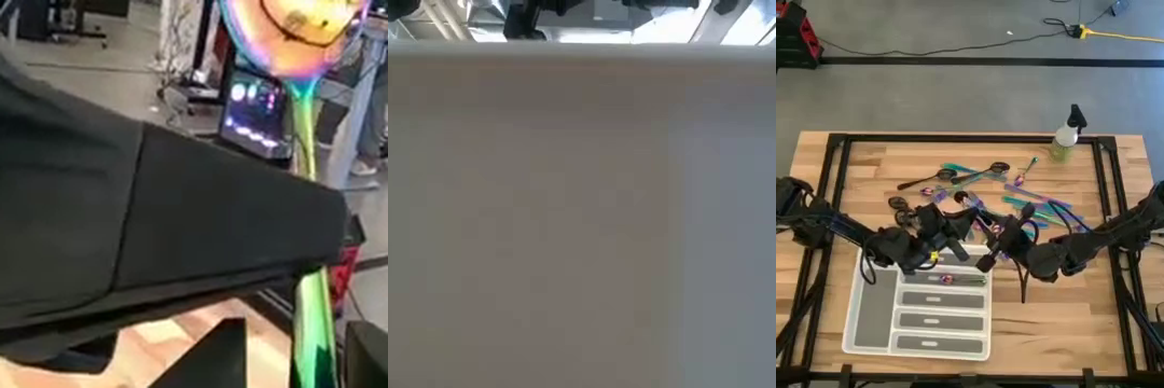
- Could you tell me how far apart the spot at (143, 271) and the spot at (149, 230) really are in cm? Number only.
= 0.6
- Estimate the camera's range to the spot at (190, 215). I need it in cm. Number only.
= 9.5
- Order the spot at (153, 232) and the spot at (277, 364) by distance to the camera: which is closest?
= spot at (153, 232)
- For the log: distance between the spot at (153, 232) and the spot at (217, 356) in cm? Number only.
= 2.1
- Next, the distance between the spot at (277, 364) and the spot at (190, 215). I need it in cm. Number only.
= 52.3
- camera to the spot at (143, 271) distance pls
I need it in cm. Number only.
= 9.3
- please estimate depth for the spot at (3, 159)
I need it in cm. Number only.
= 9.6
